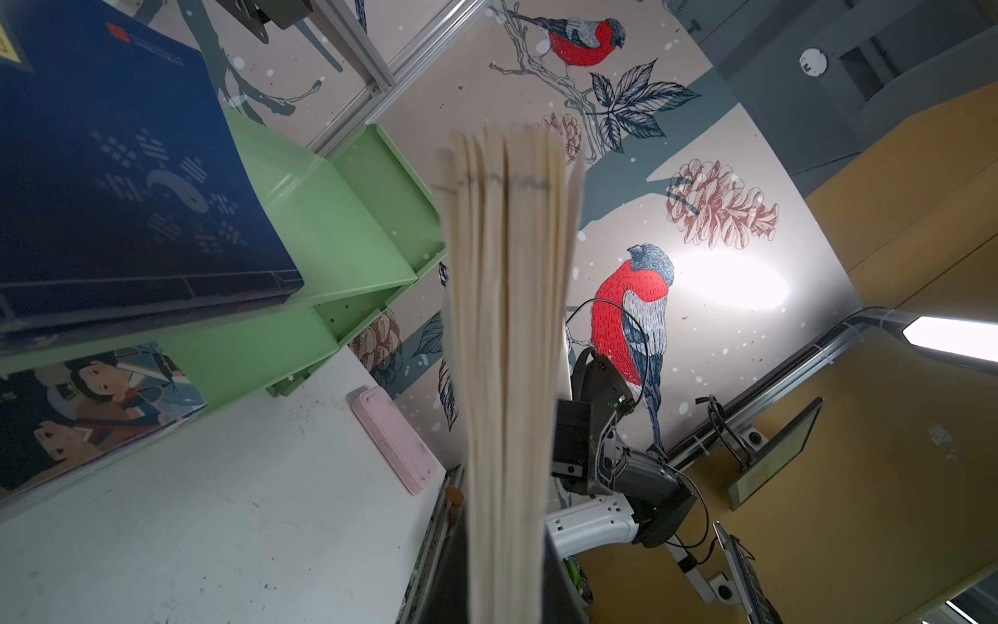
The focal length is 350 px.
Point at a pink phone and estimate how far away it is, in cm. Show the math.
Location: (393, 434)
Edges: (364, 392), (428, 483)
Apparent span = √((428 - 364)² + (483 - 392)²) = 111 px
True span ≈ 19.9 cm
Distance from the camera = focal length × true span / apparent span = 350 × 19.9 / 111 = 62.7 cm
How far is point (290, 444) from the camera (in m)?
0.49
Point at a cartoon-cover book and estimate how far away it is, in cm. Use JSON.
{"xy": [81, 406], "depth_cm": 20.2}
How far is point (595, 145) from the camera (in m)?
0.74
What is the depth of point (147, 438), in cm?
22.5
